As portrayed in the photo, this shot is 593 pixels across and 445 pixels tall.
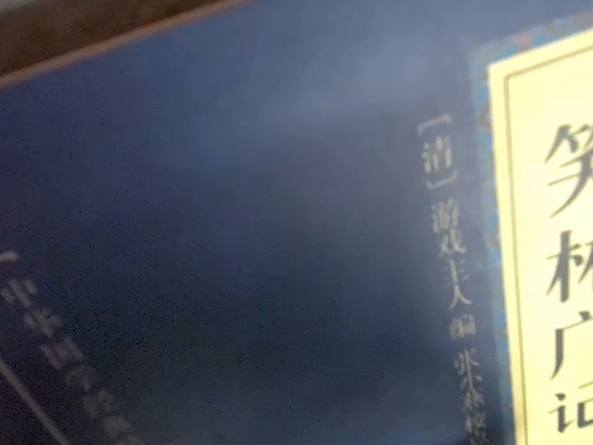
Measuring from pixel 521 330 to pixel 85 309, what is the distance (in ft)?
0.253

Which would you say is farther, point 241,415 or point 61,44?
point 241,415

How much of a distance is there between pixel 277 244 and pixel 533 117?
0.043 metres

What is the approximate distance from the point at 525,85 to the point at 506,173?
1.3cm

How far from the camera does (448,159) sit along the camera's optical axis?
70 millimetres

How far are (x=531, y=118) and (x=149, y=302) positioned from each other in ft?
0.210

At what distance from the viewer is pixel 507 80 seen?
0.218ft

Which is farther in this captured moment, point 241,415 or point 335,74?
point 241,415

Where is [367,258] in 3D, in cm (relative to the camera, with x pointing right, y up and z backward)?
(1.2, -0.6, -7.5)

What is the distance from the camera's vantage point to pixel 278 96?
64mm

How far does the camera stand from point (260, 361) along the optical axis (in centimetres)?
8.0

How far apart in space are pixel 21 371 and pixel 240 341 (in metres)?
0.034

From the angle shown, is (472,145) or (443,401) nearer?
(472,145)

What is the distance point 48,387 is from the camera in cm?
7.6

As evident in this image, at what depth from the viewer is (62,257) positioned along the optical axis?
6.8cm

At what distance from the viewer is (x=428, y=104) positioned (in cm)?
6.6

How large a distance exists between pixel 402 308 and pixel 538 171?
0.031m

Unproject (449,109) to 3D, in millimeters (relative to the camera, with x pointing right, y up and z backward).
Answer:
(22, 15, -67)

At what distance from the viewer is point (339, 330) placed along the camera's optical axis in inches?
3.16

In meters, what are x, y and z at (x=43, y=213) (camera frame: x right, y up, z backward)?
(-0.034, 0.001, -0.066)

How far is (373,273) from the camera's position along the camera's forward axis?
0.077 metres
